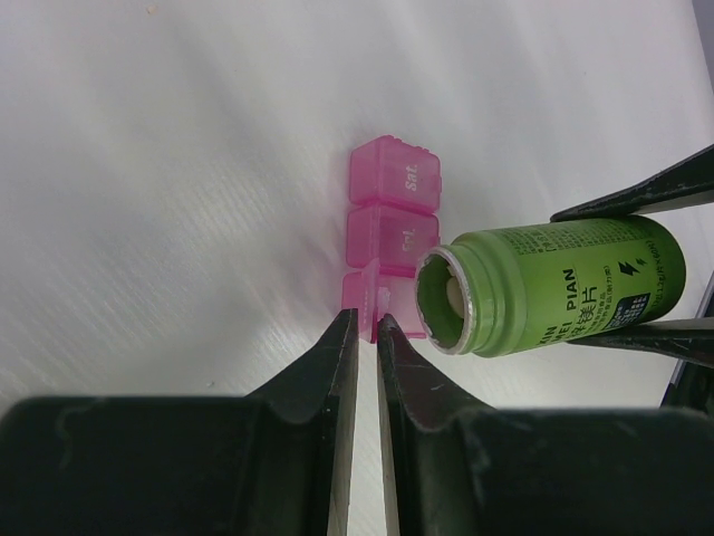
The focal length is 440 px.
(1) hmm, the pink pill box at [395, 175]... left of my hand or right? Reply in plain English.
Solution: My answer: right.
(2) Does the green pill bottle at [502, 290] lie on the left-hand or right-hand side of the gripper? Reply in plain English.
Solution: Right, no doubt.
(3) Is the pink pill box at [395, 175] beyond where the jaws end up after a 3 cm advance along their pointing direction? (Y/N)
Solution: Y
